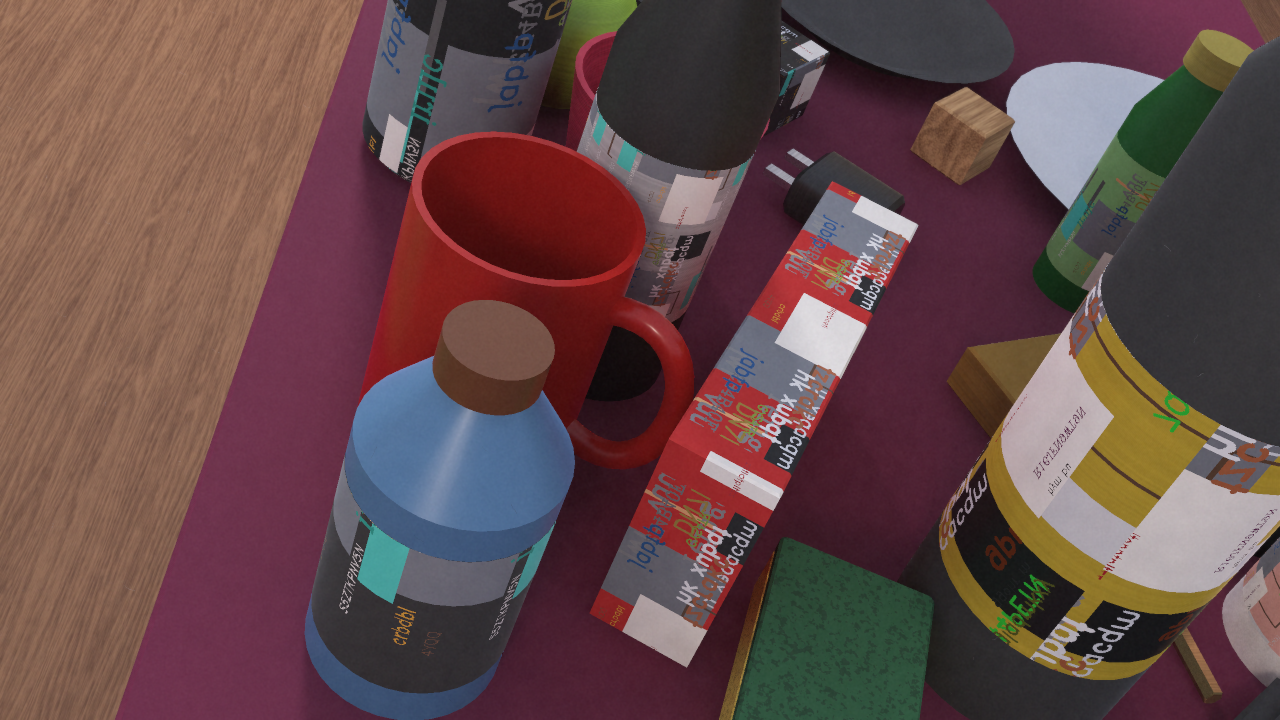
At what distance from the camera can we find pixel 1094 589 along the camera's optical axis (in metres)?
0.456

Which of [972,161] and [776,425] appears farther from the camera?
[972,161]

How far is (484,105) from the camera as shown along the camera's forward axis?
59.8 centimetres

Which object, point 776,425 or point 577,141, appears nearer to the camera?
point 776,425

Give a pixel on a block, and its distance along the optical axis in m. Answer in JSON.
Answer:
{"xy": [962, 135], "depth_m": 0.755}

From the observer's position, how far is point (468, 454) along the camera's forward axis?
379 mm

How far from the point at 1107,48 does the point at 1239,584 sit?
1.558 ft

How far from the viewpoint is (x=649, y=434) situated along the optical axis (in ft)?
1.616

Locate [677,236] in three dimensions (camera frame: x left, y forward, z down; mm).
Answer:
(-13, 514, -44)

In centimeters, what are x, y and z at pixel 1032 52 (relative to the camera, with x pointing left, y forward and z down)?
(-24.7, 91.4, -19.4)

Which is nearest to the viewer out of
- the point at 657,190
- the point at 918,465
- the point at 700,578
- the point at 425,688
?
the point at 425,688

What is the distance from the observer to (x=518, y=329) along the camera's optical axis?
383 mm

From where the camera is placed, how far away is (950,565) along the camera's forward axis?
0.498m

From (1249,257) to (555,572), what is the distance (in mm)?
245

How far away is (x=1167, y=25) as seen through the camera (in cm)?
101.0

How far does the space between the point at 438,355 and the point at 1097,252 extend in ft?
1.369

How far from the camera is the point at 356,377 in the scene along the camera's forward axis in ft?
1.767

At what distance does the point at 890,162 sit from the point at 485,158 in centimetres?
32.9
